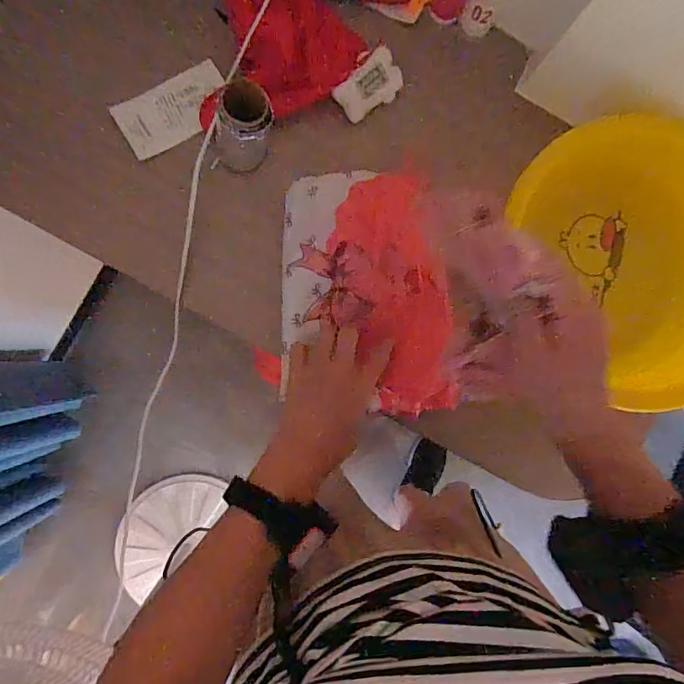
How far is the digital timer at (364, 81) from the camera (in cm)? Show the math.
Edges: (344, 114), (395, 63)
True span ~ 7.8 cm
Apparent span = sqrt((395 - 344)**2 + (114 - 63)**2) = 72 px
Focal length ~ 480 px
Depth = focal length * true span / apparent span = 480 * 7.8 / 72 = 52.0 cm
